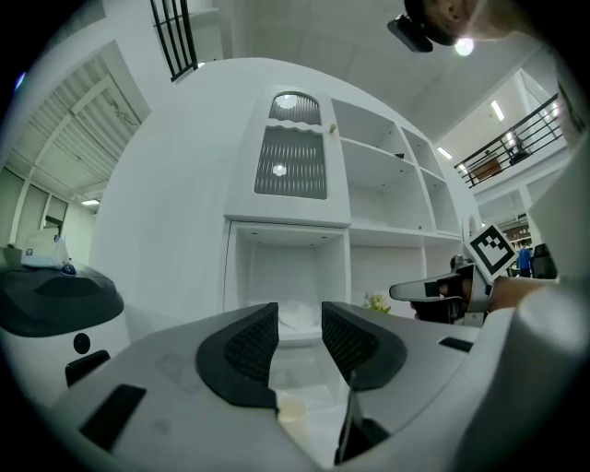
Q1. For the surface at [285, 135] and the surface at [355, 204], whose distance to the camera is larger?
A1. surface at [355, 204]

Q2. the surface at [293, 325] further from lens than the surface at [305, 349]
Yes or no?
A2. No

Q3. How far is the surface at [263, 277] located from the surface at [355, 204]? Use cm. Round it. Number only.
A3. 53

